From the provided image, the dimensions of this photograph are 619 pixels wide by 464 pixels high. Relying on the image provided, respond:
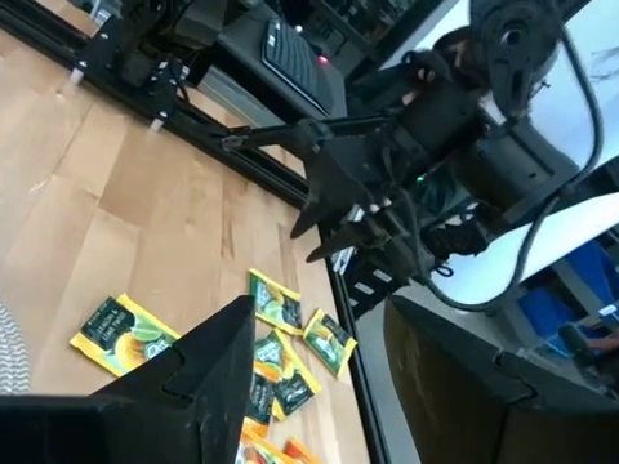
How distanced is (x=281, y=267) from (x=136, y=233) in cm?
20.6

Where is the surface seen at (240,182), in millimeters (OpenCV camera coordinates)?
(-104, -74, 616)

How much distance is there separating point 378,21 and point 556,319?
262.1 cm

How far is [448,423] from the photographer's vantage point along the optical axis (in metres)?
0.070

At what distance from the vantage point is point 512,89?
319 millimetres

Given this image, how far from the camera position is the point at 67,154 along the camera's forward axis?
1.303 feet

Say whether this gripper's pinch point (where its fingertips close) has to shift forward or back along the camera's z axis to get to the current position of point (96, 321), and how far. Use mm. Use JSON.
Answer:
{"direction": "forward", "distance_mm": 193}

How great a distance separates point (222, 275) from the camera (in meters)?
0.451

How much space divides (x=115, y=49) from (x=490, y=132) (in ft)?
1.535

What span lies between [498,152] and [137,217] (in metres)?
0.333

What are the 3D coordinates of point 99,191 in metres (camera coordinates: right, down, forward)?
(-0.208, -0.040, 0.397)

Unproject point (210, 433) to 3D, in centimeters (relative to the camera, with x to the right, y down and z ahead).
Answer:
(-1.6, 3.3, 6.7)

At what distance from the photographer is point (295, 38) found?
3.752 ft

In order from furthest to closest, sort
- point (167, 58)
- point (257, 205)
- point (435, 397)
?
point (257, 205) → point (167, 58) → point (435, 397)

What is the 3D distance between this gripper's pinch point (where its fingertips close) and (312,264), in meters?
0.504

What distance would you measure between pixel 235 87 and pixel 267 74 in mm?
71

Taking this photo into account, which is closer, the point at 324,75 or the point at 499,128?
the point at 499,128

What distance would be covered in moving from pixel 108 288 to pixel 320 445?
24.3 centimetres

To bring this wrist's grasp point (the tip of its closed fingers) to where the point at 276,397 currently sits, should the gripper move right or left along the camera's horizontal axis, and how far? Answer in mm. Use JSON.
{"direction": "left", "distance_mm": 32}

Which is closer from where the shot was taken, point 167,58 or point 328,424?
point 328,424

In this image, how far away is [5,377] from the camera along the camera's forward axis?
0.235 meters

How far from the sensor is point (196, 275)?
42.0 cm

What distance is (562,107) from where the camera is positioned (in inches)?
115.07

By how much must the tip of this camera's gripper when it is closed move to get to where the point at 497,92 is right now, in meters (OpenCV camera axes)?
(0.138, -0.124, 0.211)

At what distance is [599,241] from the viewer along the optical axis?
3275 millimetres

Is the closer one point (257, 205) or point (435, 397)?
point (435, 397)

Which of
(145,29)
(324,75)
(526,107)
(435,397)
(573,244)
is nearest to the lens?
(435,397)
